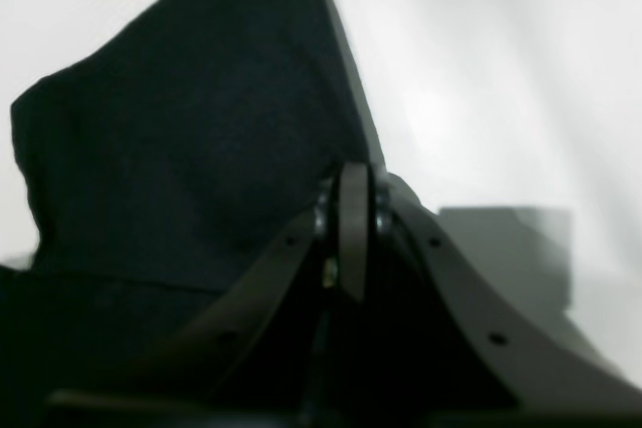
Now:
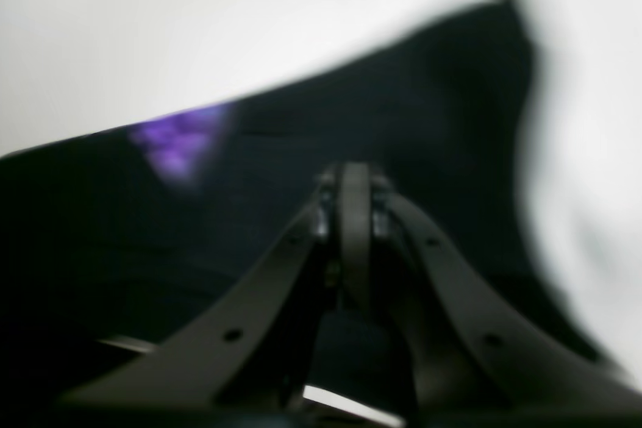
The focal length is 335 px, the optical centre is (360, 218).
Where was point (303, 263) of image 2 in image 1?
on the gripper
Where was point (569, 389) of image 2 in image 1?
on the gripper
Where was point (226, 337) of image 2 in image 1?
on the gripper
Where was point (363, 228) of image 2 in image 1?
moved
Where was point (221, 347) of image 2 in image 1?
on the gripper
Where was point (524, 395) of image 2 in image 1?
on the gripper
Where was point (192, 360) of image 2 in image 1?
on the gripper
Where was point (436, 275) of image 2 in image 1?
on the gripper
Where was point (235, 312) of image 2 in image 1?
on the gripper
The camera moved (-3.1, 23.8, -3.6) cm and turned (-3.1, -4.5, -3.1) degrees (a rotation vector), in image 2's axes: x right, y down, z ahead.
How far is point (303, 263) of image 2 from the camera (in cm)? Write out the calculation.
Match in image 1: it moves with the camera, so can't triangulate
Depth by eye ≈ 7.7 cm
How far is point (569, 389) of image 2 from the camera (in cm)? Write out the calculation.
Match in image 1: it moves with the camera, so can't triangulate
Depth by eye ≈ 4.8 cm
